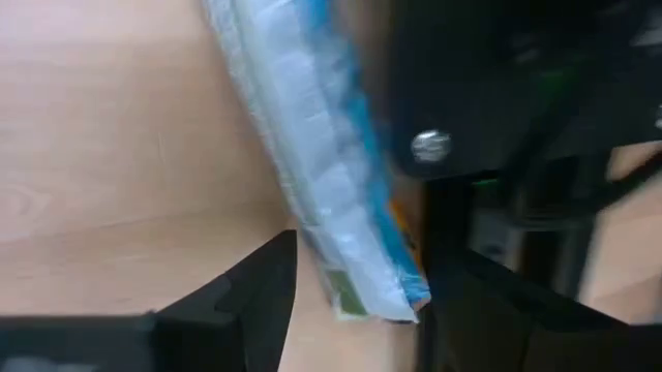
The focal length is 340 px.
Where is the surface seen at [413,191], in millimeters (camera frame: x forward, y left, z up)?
(116, -29, -3)

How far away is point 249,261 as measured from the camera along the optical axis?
75 mm

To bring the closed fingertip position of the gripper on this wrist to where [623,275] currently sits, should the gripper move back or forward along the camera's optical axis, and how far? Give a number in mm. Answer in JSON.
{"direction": "forward", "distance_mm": 70}

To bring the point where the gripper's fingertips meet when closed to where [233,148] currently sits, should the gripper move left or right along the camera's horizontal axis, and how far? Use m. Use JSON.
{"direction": "left", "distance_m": 0.039}

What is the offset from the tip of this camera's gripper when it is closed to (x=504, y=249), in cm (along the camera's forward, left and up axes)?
(1.3, -5.4, -0.6)

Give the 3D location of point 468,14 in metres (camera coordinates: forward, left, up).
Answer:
(0.076, -0.031, 0.038)

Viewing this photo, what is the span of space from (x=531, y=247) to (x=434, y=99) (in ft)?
0.276

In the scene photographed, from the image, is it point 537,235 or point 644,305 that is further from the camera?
point 644,305

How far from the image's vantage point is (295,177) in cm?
8.8

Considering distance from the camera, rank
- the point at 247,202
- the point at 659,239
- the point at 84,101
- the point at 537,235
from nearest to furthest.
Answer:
the point at 84,101 → the point at 247,202 → the point at 537,235 → the point at 659,239

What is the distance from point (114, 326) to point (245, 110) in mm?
71

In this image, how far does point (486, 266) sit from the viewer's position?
0.074 metres

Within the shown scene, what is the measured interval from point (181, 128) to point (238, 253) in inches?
1.74

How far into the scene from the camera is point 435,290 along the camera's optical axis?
3.59 inches

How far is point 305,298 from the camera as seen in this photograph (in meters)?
0.125

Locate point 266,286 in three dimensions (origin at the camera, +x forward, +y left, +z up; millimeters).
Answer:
(67, 13, -21)

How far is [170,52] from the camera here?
0.281 ft

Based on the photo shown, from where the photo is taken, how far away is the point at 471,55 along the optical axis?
0.258ft

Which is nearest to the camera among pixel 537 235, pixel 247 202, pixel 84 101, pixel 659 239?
pixel 84 101

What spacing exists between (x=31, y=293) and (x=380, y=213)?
103 millimetres

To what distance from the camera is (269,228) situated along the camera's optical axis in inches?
4.39

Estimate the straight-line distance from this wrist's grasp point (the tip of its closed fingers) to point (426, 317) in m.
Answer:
0.053

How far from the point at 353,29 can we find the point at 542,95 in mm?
54

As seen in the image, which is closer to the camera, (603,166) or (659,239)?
(603,166)

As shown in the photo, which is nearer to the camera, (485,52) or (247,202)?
(485,52)

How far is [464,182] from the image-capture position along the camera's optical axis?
0.356ft

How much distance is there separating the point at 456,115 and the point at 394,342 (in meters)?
0.110
